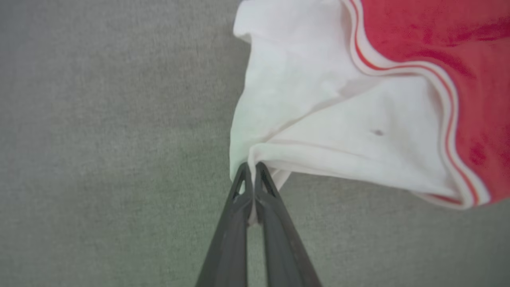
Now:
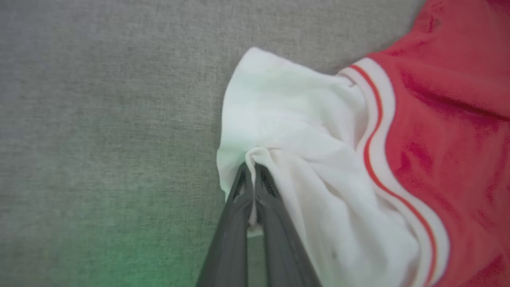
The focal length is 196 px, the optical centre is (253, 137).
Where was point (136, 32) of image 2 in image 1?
[186, 73]
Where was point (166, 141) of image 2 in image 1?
[226, 148]
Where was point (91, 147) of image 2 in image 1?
[178, 161]
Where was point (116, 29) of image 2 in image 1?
[172, 74]
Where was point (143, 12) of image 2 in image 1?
[186, 56]
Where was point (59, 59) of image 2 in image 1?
[141, 105]
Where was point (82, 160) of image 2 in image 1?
[174, 170]
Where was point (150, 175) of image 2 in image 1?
[220, 172]
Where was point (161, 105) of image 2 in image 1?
[217, 123]
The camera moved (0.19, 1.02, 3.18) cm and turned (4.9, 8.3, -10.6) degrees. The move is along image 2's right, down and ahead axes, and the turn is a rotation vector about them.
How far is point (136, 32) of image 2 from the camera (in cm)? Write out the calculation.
Same point in image 1: (186, 73)
Lens distortion: small
Without the rotation = (186, 73) rotated by (-4.9, -8.3, 10.6) degrees = (167, 74)
Disparity in y = 74 − 32 = 42 px
Pixels from centre = 74 − 137 = -63 px
Depth = (focal length × move down − pixels from centre × move ahead) ÷ disparity = (196 × 1.02 − (-63) × 3.18) ÷ 42 = (199.92 − (-200.34)) ÷ 42 = 400.26 ÷ 42 = 9.5 cm
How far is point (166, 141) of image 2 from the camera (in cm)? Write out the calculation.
Same point in image 1: (226, 148)
Lens distortion: small
Without the rotation = (226, 148) rotated by (-4.9, -8.3, 10.6) degrees = (193, 157)
Disparity in x = 193 − 166 = 27 px
Pixels from centre = 193 − 253 = -60 px
Depth = (focal length × move right − pixels from centre × move ahead) ÷ disparity = (196 × 0.19 − (-60) × 3.18) ÷ 27 = (37.24 − (-190.8)) ÷ 27 = 228.04 ÷ 27 = 8.4 cm
